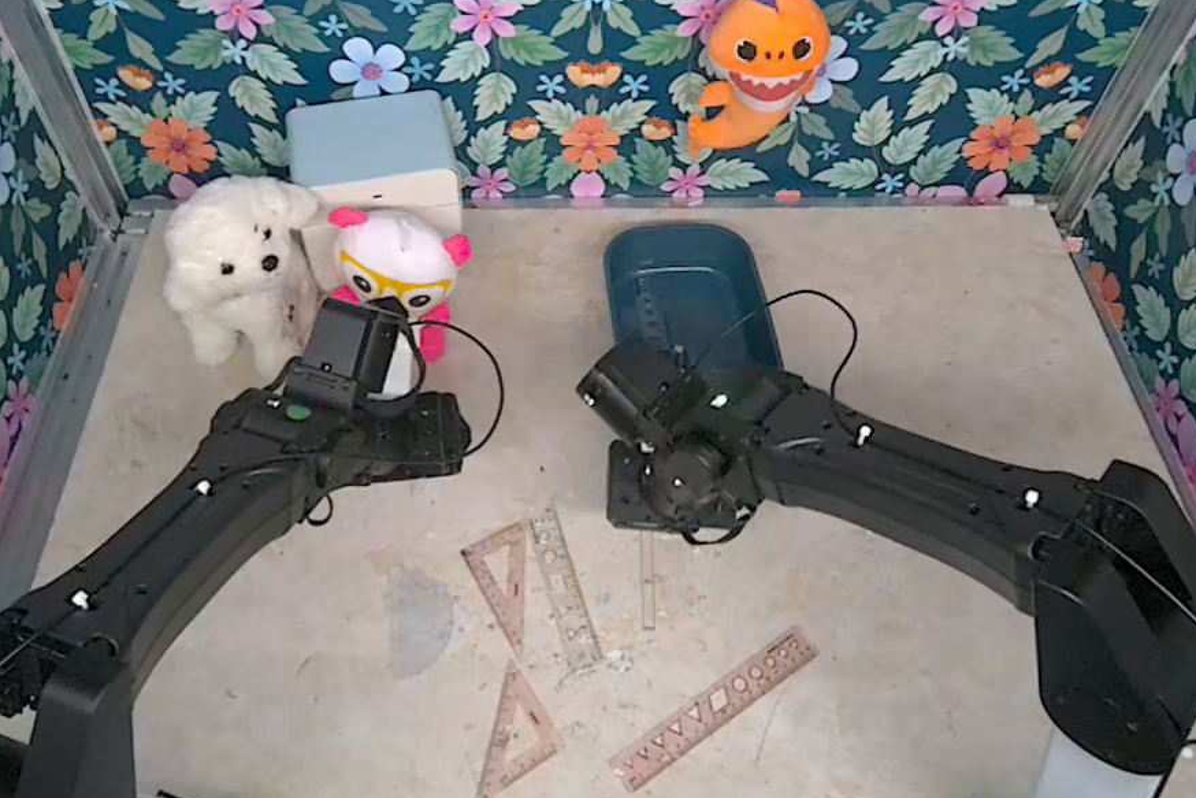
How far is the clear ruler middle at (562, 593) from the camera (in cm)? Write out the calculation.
Real size: about 14.6 cm
Edge pixels: (537, 516), (586, 670)
Size in the image = sqrt((586 - 537)^2 + (670 - 516)^2) = 162 px
Focal length: about 1000 px
Distance = focal length * real size / size in the image = 1000 * 14.6 / 162 = 90.1 cm
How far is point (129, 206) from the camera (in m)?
1.264
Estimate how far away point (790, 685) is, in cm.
86.5
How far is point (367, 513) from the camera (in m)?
0.971
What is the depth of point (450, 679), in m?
0.874
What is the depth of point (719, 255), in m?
1.113
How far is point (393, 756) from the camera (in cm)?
83.7
